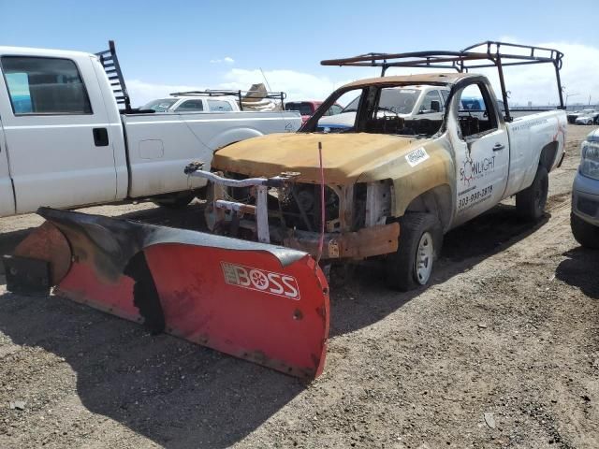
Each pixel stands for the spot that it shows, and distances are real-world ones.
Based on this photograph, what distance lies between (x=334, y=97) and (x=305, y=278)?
353 centimetres

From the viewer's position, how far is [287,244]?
4195 millimetres

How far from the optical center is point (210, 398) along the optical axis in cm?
316

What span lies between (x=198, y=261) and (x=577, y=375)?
254 cm

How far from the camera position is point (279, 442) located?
108 inches

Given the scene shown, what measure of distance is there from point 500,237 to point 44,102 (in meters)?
5.40

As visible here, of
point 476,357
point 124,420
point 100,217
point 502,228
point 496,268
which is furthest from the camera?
point 502,228

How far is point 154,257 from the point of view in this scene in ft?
12.9

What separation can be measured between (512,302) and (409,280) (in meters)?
0.85

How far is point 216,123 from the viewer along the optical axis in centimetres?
711

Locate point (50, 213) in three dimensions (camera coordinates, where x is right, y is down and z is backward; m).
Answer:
(-2.10, -0.09, -4.52)

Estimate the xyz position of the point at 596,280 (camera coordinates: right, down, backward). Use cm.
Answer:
(267, 50, -483)

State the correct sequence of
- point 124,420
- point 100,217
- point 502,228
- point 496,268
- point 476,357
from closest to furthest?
point 124,420 → point 476,357 → point 100,217 → point 496,268 → point 502,228

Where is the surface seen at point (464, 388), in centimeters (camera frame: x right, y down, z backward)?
(98, 98, -320)

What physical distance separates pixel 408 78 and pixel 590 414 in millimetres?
3686

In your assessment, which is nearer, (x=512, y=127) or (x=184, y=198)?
(x=512, y=127)

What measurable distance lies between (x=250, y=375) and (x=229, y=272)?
26.4 inches

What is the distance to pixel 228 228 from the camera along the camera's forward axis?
187 inches

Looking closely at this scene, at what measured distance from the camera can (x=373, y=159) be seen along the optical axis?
417cm

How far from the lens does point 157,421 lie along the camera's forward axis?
9.65ft

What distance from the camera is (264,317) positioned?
3.45 meters

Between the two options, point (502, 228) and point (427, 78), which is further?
point (502, 228)
